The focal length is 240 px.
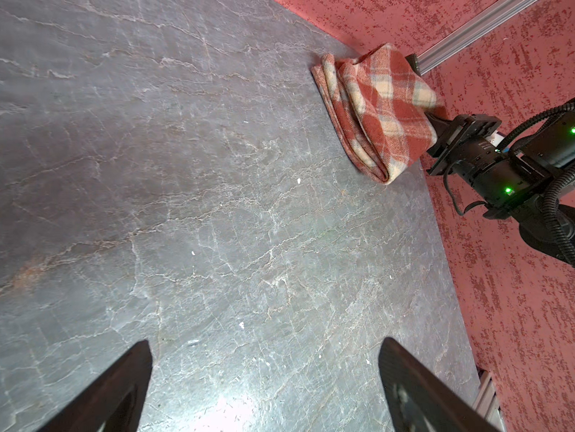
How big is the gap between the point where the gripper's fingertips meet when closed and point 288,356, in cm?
18.8

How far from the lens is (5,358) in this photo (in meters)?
0.127

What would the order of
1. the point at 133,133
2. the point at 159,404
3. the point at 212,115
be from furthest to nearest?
1. the point at 212,115
2. the point at 133,133
3. the point at 159,404

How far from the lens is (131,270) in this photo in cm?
17.9

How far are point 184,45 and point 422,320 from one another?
54.5 centimetres

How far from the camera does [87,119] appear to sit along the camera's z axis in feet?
0.586

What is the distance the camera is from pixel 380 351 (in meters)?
0.099

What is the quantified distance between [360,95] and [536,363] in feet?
2.113

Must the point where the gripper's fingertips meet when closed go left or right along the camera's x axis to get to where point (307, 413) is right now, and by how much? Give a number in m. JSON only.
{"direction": "right", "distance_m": 0.030}

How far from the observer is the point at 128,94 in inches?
8.03

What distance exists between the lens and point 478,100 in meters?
0.610

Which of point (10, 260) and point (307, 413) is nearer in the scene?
point (10, 260)

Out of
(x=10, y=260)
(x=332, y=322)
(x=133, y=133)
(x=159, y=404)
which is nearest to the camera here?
(x=10, y=260)

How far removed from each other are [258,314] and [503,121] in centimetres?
67.0

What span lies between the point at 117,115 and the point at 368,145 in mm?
365

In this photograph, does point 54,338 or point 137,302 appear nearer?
point 54,338

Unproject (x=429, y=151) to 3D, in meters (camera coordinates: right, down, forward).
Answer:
(0.247, -0.107, 0.451)

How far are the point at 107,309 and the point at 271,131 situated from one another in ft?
0.816

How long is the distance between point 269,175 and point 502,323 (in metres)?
0.656

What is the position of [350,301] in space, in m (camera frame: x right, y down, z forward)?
(0.085, 0.110, 0.346)

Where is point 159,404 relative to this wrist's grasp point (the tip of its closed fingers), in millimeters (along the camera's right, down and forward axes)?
(-86, 81, 79)

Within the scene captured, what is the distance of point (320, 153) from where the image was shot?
374 mm

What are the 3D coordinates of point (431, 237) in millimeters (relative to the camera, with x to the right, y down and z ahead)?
(323, 44, 584)

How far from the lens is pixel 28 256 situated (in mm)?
142

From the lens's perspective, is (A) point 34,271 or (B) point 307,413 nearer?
(A) point 34,271

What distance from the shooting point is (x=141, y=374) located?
0.275ft

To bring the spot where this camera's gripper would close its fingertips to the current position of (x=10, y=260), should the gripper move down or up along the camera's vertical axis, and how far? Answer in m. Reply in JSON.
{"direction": "up", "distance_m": 0.024}
